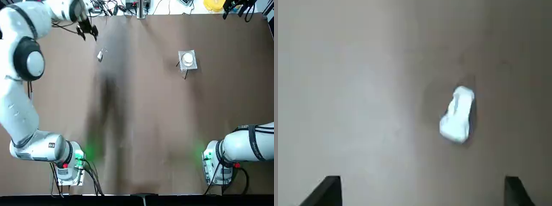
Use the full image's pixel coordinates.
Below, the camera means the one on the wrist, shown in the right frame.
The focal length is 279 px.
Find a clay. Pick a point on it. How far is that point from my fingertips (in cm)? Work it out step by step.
Where the fingertips would meet: at (424, 181), depth ≈ 15.6 cm
Clay: at (458, 114), depth ≈ 29.3 cm
Ahead = object depth − fingertip depth = 29.3 − 15.6 = 13.7 cm
Right of the fingertips ≈ 2.8 cm
Down from the fingertips ≈ -2.6 cm
Total distance = √(ahead² + right² + down²) = √(13.7² + 2.8² + (-2.6)²) = 14.2 cm
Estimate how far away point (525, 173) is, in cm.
31.2
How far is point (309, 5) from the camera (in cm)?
28.0
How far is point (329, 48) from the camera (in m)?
0.287
